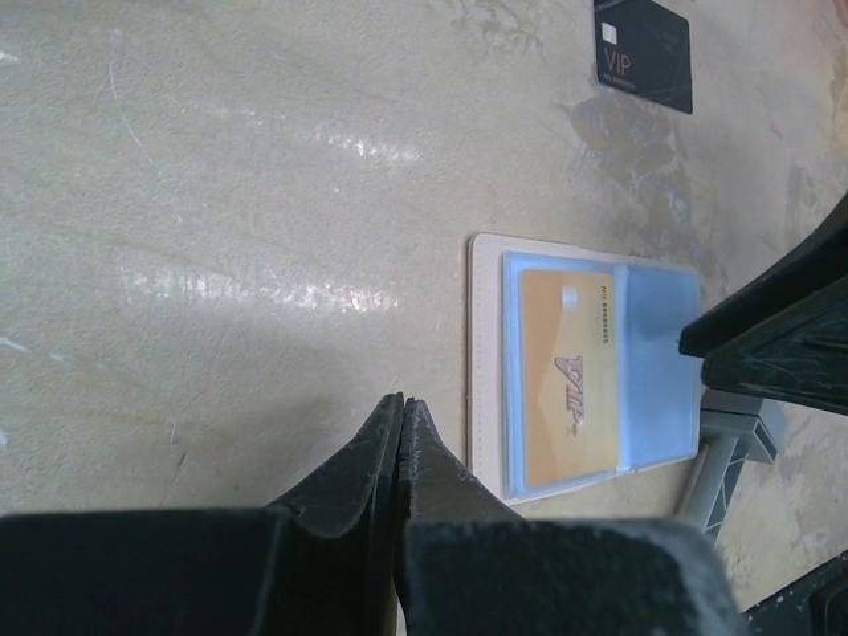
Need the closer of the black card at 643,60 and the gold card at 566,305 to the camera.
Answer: The gold card.
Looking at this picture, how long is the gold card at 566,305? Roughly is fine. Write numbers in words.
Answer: Eighty-four millimetres.
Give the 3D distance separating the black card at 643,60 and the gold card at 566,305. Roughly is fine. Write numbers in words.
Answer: One hundred forty-seven millimetres.
